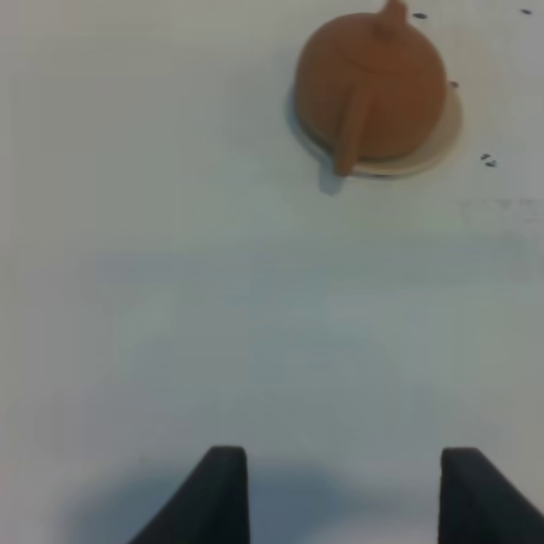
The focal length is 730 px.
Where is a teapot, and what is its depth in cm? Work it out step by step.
Location: (370, 82)
Edge pixels: (296, 112), (442, 63)
Apparent size = sqrt((442 - 296)^2 + (112 - 63)^2) = 154 px
Actual size: about 9.0 cm
Distance = focal length * actual size / apparent size = 730 * 9.0 / 154 = 42.7 cm
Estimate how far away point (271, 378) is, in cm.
35.4
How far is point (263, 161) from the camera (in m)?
0.429
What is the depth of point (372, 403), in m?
0.351
